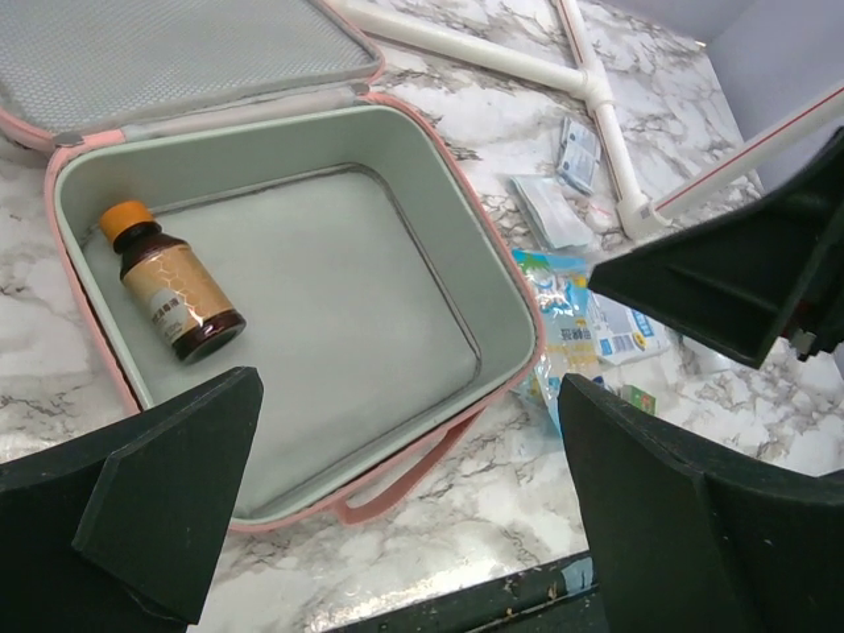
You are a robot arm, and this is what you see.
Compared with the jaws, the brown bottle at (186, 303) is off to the left.
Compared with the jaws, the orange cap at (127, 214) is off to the left.
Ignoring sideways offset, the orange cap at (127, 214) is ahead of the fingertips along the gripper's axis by 16.2 cm.
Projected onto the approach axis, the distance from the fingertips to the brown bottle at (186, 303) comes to 11.5 cm.
